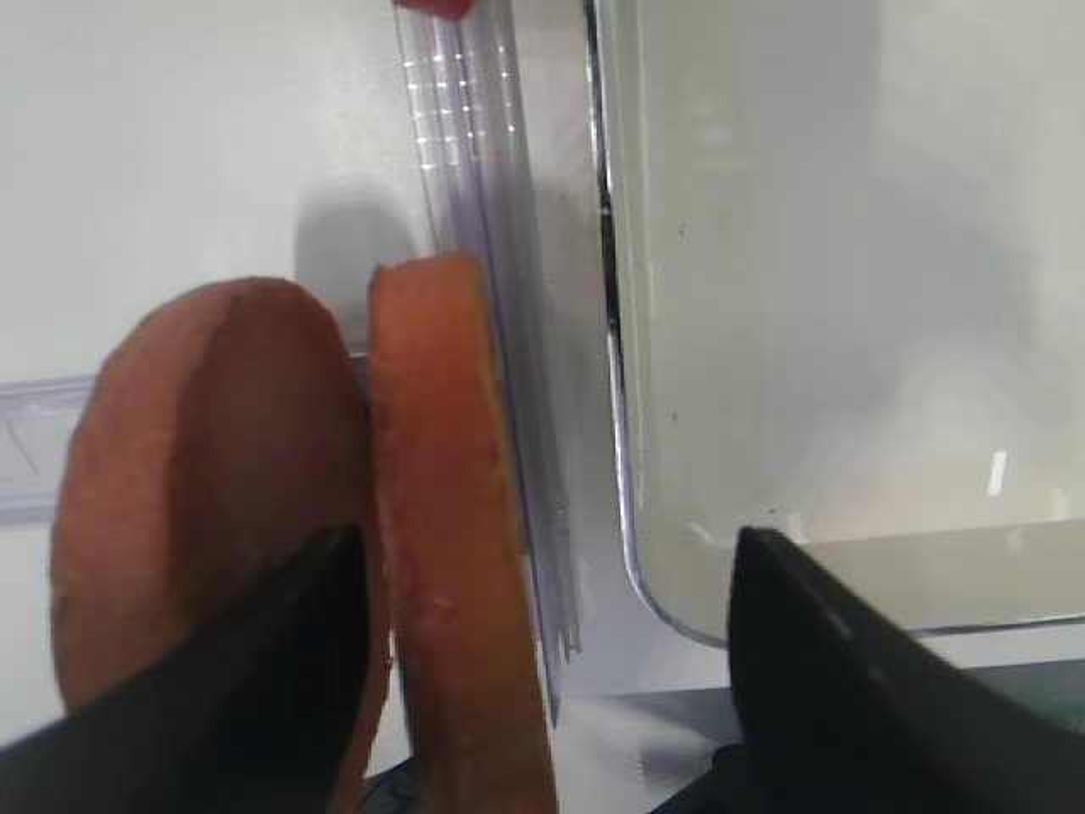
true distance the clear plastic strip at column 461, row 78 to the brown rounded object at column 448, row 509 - 0.10 meters.
